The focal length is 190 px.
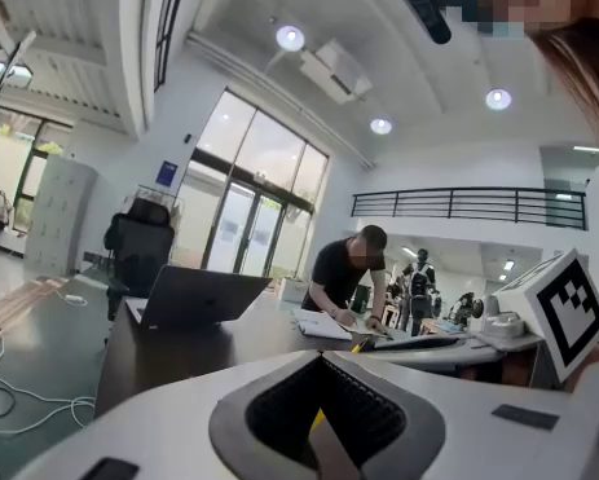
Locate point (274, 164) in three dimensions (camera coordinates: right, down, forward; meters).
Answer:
(-0.632, -1.898, 4.833)

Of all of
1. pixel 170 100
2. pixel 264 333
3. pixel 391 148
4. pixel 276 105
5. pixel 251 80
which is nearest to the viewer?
pixel 264 333

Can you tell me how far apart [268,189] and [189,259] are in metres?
2.410

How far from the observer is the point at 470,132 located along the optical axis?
12.092ft

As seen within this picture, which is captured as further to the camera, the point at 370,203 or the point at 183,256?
the point at 370,203

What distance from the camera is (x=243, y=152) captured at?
14.232 feet

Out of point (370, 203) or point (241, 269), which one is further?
point (370, 203)

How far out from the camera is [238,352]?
44.1 cm

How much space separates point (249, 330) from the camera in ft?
1.960

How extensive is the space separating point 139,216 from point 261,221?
11.749 feet

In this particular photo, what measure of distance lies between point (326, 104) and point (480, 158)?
4251mm

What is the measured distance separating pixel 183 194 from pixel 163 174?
1.908 feet

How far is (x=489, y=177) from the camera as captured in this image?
3.201 m

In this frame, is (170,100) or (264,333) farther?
(170,100)

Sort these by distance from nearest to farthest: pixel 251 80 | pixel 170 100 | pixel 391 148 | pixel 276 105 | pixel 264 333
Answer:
pixel 264 333 → pixel 170 100 → pixel 251 80 → pixel 276 105 → pixel 391 148

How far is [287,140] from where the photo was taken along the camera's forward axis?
4.992 metres

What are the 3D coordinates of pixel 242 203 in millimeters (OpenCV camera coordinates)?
(-1314, -843, 4465)

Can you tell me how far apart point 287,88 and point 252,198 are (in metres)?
2.854

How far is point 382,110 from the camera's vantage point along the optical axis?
4.784 m

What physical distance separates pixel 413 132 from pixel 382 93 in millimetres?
1607

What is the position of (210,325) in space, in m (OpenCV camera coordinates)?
(-0.278, 0.257, 0.545)

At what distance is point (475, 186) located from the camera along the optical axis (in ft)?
11.154

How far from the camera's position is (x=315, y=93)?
4682 mm
